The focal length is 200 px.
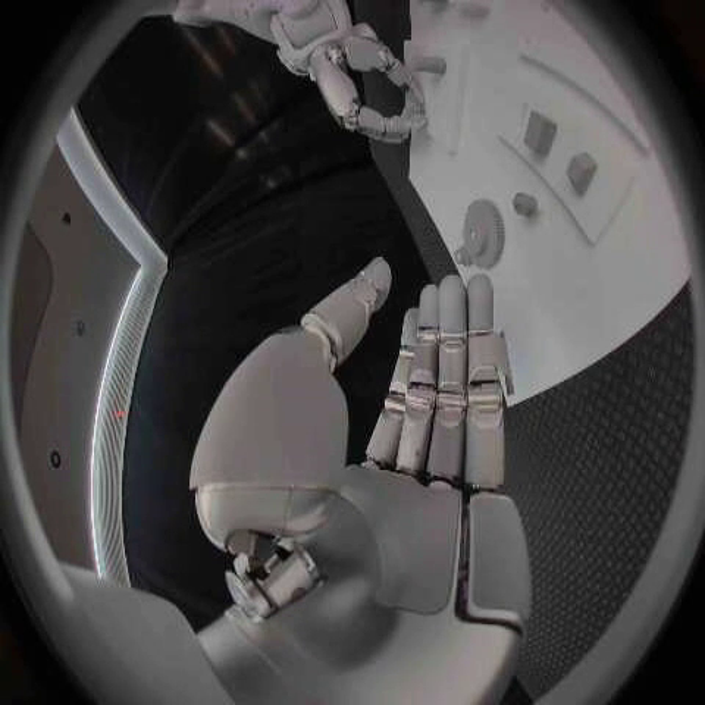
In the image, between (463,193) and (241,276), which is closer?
(463,193)

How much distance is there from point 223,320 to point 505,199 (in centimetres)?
105.8

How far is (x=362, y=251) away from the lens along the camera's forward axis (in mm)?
819

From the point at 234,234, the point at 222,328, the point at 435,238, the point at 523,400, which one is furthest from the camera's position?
the point at 234,234

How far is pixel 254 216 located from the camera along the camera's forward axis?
1.084 metres

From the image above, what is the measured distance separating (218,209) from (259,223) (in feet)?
1.522

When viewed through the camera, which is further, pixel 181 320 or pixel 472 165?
pixel 181 320

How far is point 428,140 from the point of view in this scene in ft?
0.731

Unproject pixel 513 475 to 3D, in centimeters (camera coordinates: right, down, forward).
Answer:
(20.8, 13.1, 19.0)

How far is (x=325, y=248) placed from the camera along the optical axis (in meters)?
0.867

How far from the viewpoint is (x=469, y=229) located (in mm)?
183

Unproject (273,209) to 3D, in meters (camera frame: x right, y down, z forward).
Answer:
(-0.514, -0.717, 1.063)

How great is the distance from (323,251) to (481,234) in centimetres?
79.4

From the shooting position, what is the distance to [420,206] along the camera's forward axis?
1.101 ft

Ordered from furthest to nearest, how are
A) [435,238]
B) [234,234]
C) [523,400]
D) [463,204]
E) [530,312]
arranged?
[234,234] > [435,238] > [463,204] > [523,400] > [530,312]

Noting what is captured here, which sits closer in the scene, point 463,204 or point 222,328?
point 463,204

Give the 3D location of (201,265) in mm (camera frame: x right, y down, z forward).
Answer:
(-1036, -465, 1046)

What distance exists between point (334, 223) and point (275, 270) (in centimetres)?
34.7

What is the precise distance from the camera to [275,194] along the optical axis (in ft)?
3.638

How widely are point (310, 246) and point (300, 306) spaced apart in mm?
282

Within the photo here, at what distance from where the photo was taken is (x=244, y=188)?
1039mm

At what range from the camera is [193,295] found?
3.146ft

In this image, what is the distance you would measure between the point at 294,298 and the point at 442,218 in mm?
667
